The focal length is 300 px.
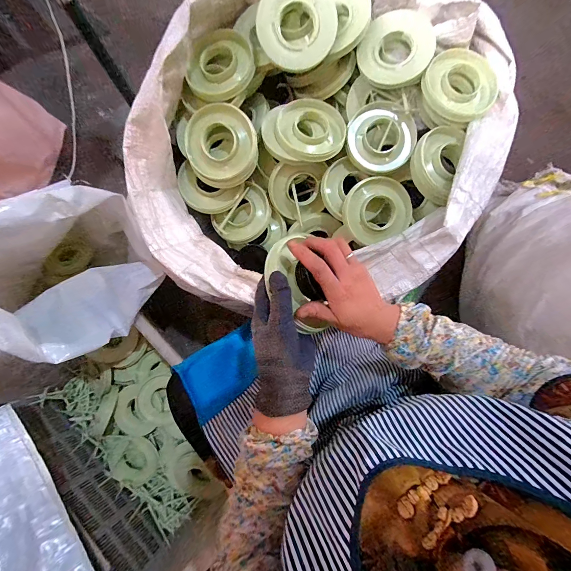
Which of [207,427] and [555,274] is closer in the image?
[207,427]

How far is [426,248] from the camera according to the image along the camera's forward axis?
49.2cm

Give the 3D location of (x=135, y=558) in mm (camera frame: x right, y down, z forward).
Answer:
(-347, 633, 689)

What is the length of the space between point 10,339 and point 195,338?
0.472 meters

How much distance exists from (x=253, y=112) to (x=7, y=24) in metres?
1.594

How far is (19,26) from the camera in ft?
4.438

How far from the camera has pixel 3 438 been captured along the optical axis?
64.9cm

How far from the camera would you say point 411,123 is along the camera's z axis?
1.858 ft

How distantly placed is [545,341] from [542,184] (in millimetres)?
572

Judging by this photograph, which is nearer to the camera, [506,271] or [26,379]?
[506,271]

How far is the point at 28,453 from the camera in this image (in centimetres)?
65.3

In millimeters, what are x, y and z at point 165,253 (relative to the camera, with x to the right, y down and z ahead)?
(-210, -56, 521)

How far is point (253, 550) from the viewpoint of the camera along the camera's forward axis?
0.971ft

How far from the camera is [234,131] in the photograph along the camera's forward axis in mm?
539

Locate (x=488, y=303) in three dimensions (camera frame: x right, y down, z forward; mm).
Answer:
(445, 40, 655)

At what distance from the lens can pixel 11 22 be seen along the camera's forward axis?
4.357 feet

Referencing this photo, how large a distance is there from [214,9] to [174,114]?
0.604 ft

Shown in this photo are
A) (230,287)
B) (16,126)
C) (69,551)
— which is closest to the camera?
(230,287)

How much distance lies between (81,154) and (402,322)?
1.434 meters

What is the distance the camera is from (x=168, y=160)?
563 mm

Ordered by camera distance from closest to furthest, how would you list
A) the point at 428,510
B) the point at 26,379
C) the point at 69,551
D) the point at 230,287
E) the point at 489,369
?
the point at 428,510 → the point at 489,369 → the point at 230,287 → the point at 69,551 → the point at 26,379

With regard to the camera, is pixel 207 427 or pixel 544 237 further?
pixel 544 237

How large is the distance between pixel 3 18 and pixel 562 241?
87.22 inches
